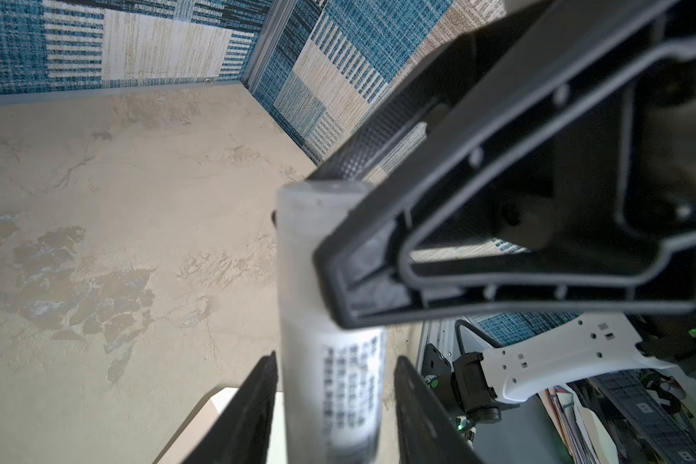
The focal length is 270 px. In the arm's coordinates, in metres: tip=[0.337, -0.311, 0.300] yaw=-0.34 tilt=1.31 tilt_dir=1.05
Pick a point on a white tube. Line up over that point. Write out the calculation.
White tube: pixel (332, 387)
Going straight down, the gripper lands at: (332, 372)
Offset right in the image ~ -0.013 m
Offset up in the image ~ -0.011 m
Image right, in the arm's axes = (cos(yaw), sin(yaw)) = (cos(-0.34), sin(-0.34)) = (0.943, -0.333)
Image up, in the arm's axes = (-sin(yaw), cos(yaw)) = (0.333, 0.943)
Move = offset right * image right + offset up * image up = -0.013 * (0.943, -0.333) + (-0.011) * (0.333, 0.943) = (-0.016, -0.006) m
New position = tip + move = (0.337, -0.311) + (-0.016, -0.006) = (0.321, -0.317) m
Length of the move = sqrt((-0.016)**2 + (-0.006)**2) = 0.017 m
Already lined up (within 0.02 m)? 0.017 < 0.02, so yes
